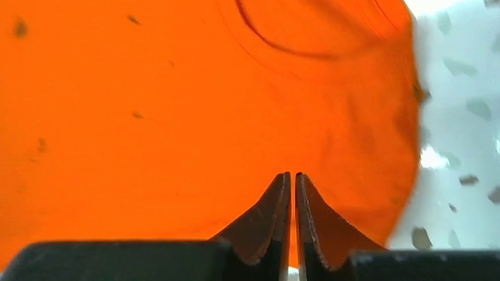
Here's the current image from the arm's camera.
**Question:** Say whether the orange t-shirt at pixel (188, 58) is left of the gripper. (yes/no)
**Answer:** yes

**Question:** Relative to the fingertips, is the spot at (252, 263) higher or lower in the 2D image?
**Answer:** lower

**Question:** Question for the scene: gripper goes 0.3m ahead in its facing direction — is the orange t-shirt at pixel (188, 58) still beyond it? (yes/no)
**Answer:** no

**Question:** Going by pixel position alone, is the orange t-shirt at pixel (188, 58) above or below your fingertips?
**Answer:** above

